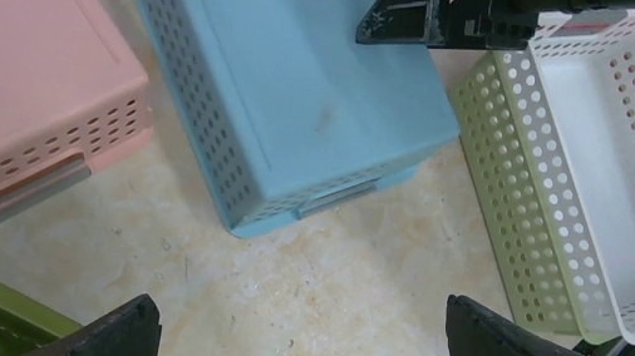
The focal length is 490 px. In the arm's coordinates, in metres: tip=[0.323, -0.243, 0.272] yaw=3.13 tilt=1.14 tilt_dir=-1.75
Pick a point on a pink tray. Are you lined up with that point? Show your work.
Pink tray: pixel (19, 85)
Going straight down, the gripper lands at: (196, 344)
Gap right in the image ≈ -0.126 m
Gap up in the image ≈ 0.146 m
Image right, in the arm's axes = (cos(yaw), sin(yaw)) = (cos(3.13), sin(3.13)) = (-1.000, 0.012)
Image up, in the arm's axes = (-sin(yaw), cos(yaw)) = (-0.012, -1.000)
Move = gap right × image right + gap up × image up = -0.126 × (-1.000, 0.012) + 0.146 × (-0.012, -1.000) = (0.124, -0.148) m
Goal = tip + move = (0.323, -0.243) + (0.124, -0.148) = (0.447, -0.391) m
Distance to move = √(0.124² + (-0.148)²) = 0.193 m
Lined up (within 0.02 m)? 0.193 ≥ 0.02, so no
